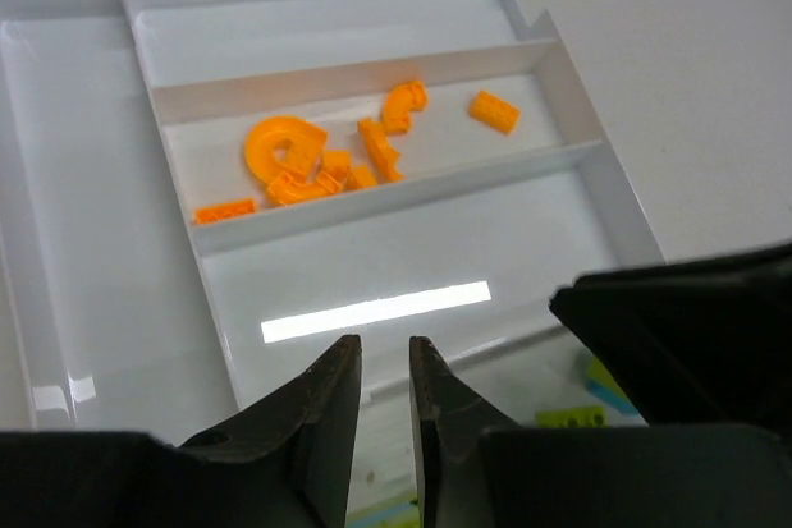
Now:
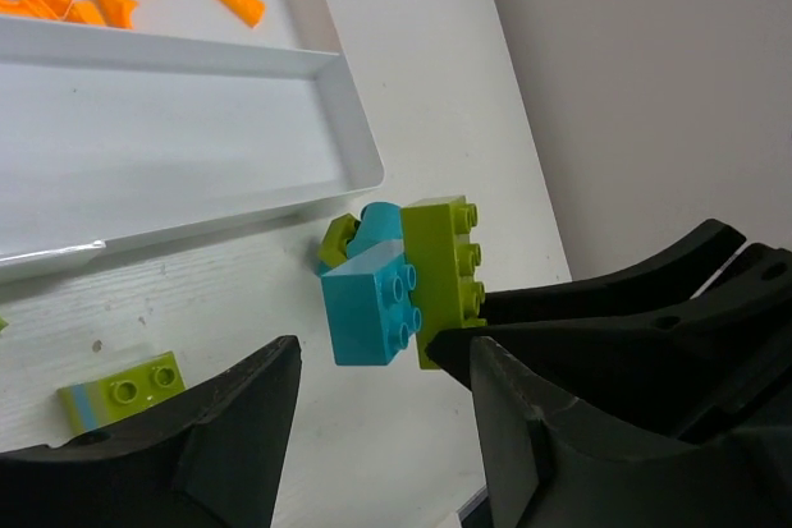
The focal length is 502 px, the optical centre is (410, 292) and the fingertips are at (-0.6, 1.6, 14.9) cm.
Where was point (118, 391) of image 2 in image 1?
out of view
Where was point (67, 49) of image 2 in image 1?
[346, 211]
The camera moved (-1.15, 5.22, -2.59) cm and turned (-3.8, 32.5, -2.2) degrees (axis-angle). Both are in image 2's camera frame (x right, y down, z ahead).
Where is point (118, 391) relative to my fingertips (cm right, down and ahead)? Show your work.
In image 1: out of view, so can't triangulate
Estimated depth ≈ 19.6 cm
Right of the camera ≈ -11.6 cm
Down from the camera ≈ 3.9 cm
From the fingertips = (right, down, depth) − fingertips = (-11.6, 3.9, 19.6) − (-0.6, 1.6, 14.9) = (-11.0, 2.3, 4.7) cm
Is that point where the fingertips would close? no
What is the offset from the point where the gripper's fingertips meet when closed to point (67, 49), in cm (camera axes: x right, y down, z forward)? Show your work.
In image 1: (346, 211)
Lens distortion: small
Corrected for the turn = (346, 211) rotated by (3.8, -32.5, 2.2) degrees = (-7, 137)
Shift in y = 137 − 49 = 88 px
Pixels from centre = 137 − 292 = -155 px
Depth = (focal length × move down − pixels from centre × move ahead) ÷ shift = (502 × 5.22 − (-155) × (-2.59)) ÷ 88 = (2620.44 − 401.45) ÷ 88 = 2218.99 ÷ 88 = 25.2 cm
Right of the camera ≈ -17.5 cm
Down from the camera ≈ -12.4 cm
From the fingertips = (right, down, depth) − fingertips = (-17.5, -12.4, 25.2) − (-0.6, 1.6, 14.9) = (-16.9, -14.0, 10.3) cm
Is that point where the fingertips would close? no
